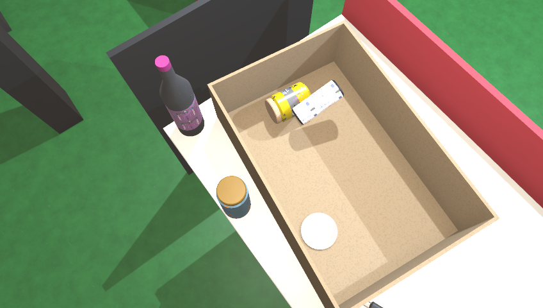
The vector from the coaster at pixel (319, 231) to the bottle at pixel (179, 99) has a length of 471 millimetres.
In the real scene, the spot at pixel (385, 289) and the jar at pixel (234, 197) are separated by 367 millimetres, point to point.
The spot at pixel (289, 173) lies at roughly 1003 millimetres from the camera.
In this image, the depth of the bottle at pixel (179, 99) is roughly 867 millimetres.
